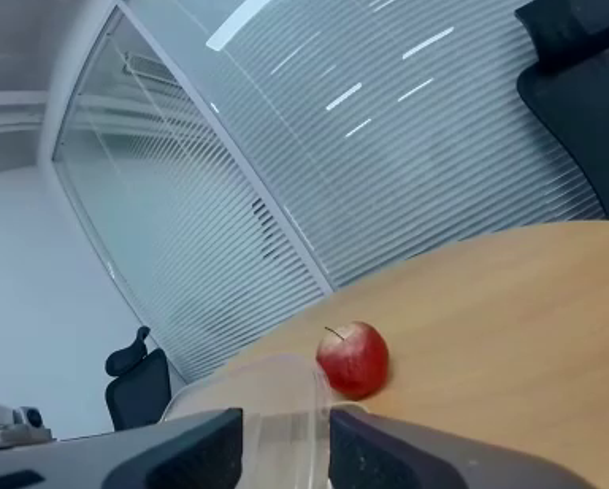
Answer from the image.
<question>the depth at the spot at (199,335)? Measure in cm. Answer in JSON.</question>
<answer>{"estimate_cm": 106.7}</answer>
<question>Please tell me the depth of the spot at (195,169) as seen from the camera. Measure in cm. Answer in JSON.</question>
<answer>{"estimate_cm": 84.2}</answer>
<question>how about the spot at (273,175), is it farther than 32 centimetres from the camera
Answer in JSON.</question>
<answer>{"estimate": true}</answer>
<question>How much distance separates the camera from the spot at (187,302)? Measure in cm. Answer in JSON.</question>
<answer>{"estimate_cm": 103.2}</answer>
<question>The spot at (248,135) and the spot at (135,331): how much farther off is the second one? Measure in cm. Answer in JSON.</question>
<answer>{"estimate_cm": 41.5}</answer>
